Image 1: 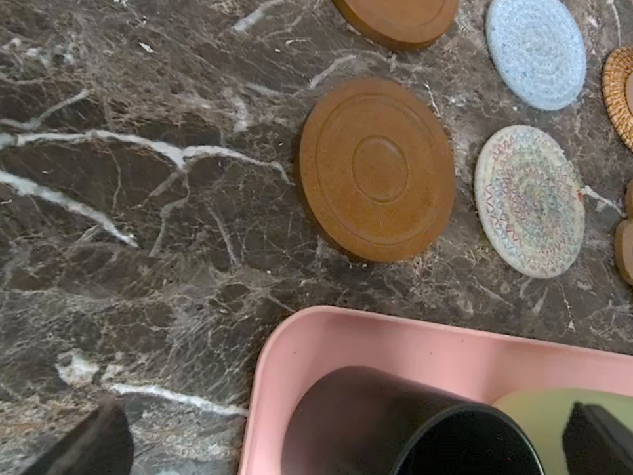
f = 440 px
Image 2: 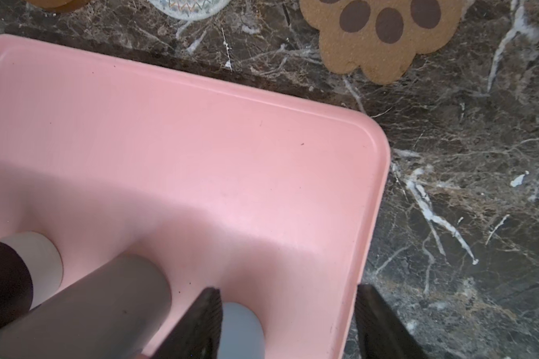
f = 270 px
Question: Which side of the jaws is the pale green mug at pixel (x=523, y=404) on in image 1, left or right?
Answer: right

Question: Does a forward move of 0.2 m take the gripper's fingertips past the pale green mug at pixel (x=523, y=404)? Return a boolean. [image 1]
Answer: true

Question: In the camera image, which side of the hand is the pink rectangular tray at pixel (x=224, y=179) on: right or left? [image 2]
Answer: left

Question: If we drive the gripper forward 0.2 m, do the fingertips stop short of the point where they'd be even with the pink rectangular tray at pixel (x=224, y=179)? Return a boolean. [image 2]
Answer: false

